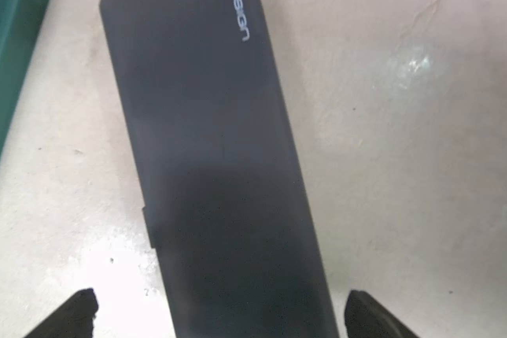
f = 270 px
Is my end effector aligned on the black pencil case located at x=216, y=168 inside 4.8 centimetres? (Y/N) Y
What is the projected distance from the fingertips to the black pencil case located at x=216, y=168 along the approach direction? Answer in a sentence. For the fingertips to be even with the black pencil case located at x=216, y=168, the arm must advance 4.0 centimetres.
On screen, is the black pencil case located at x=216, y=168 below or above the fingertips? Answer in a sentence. The black pencil case located at x=216, y=168 appears above the fingertips in the photo.
